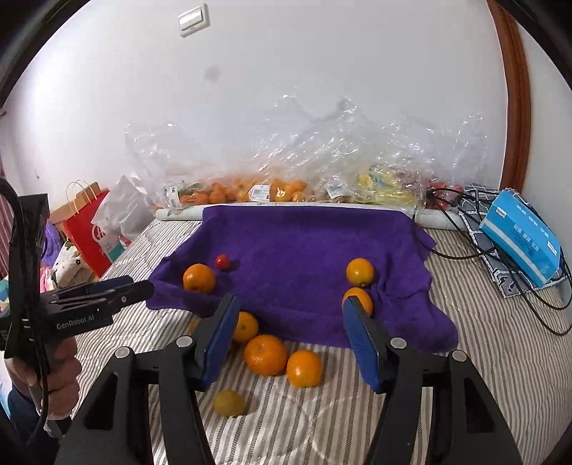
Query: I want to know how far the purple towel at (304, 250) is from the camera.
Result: 12.8 inches
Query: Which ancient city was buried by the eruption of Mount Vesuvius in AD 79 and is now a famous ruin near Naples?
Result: The city was Pompeii.
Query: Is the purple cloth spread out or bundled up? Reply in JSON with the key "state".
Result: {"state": "spread out"}
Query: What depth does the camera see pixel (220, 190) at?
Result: 19.7 inches
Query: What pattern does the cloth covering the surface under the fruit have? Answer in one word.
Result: Striped
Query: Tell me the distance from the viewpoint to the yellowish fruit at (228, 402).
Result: 5.8 inches
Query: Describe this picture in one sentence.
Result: Several orange and yellowish fruits and a small red one lie on and around a purple cloth on a striped surface, with clear plastic bags of fruit behind them and black gripper parts in the foreground.
